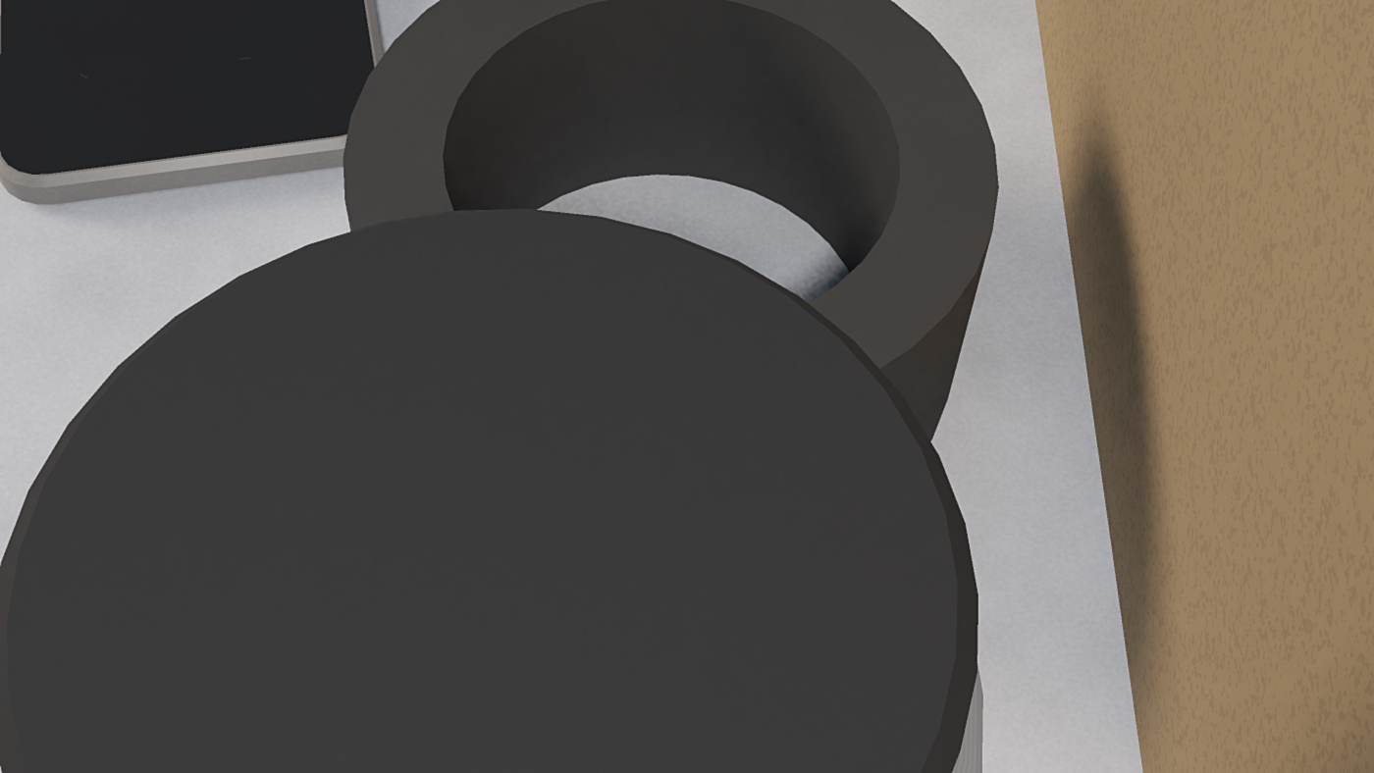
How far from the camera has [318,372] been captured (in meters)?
0.151

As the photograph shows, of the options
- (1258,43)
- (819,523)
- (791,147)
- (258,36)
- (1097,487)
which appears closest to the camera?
(819,523)

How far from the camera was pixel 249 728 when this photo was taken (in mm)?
132

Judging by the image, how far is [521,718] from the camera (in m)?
0.134

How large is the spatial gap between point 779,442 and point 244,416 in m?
0.045

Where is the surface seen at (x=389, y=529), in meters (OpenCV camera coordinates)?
(-0.024, 0.011, 0.143)

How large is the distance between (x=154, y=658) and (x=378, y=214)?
0.159m

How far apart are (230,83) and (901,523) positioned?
0.249 m

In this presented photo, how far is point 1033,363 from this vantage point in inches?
13.13

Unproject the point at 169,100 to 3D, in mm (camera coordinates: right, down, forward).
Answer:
(-103, -57, 354)

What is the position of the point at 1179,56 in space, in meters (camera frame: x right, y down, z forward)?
(0.077, -0.052, 0.279)

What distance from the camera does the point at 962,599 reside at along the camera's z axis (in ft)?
0.463

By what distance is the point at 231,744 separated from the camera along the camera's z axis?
0.132 meters

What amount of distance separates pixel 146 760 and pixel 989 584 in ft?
0.649

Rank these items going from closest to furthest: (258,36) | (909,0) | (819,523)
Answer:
(819,523)
(258,36)
(909,0)

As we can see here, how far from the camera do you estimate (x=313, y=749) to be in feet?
0.432

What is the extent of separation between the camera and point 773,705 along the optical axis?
0.135 m

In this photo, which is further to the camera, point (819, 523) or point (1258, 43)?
point (1258, 43)

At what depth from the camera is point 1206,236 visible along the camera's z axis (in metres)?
0.262

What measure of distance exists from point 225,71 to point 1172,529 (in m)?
0.206

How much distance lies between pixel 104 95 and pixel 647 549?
250 millimetres

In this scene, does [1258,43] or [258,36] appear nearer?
[1258,43]

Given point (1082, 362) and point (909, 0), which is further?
point (909, 0)
